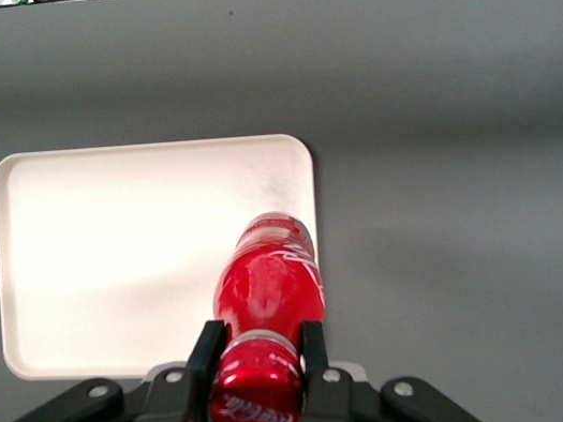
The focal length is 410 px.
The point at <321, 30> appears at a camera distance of 445 millimetres.
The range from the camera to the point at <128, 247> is 466 millimetres.
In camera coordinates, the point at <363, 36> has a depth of 442 millimetres.
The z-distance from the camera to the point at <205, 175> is 457 millimetres.
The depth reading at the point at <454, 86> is 436 millimetres.
